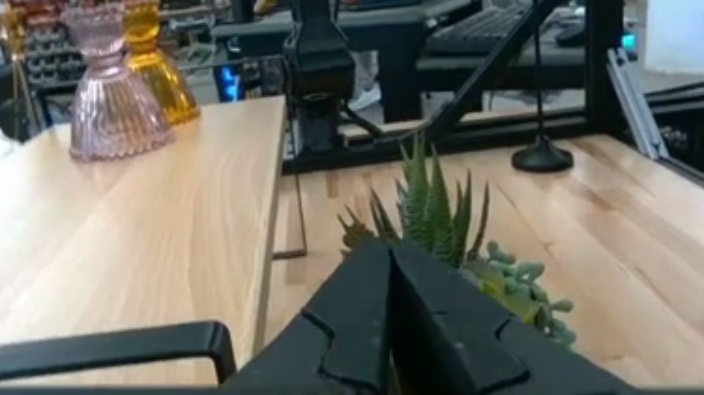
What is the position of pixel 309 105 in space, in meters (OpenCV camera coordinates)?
(-0.049, -0.105, 0.689)

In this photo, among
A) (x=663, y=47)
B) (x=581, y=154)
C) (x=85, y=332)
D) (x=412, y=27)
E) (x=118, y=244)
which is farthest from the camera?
(x=663, y=47)

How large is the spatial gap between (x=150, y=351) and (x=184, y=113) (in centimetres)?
33.2

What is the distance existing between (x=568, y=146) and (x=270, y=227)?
523mm

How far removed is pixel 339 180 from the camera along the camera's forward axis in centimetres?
67.0

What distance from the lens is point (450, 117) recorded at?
0.710 metres

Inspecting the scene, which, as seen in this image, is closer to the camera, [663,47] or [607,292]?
[607,292]

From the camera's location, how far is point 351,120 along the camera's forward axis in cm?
70.3

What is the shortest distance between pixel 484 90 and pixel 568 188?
0.564 ft

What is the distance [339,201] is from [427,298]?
53.7 cm

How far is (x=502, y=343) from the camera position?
6.9 centimetres

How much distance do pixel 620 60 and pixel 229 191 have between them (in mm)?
588

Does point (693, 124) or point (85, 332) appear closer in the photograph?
point (85, 332)

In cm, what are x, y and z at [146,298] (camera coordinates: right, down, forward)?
(-6.6, 3.2, 19.5)

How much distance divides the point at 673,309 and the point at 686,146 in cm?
37.1

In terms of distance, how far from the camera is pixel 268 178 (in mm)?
290

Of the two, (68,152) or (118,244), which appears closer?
(118,244)

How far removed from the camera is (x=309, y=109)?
0.690 m

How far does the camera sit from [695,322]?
39.2cm

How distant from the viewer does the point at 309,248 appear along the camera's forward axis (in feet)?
1.770

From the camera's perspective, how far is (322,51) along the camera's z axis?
0.664 meters

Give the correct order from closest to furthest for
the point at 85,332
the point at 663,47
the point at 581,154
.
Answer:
the point at 85,332, the point at 581,154, the point at 663,47

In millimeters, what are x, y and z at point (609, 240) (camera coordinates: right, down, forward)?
(205, 34, 494)
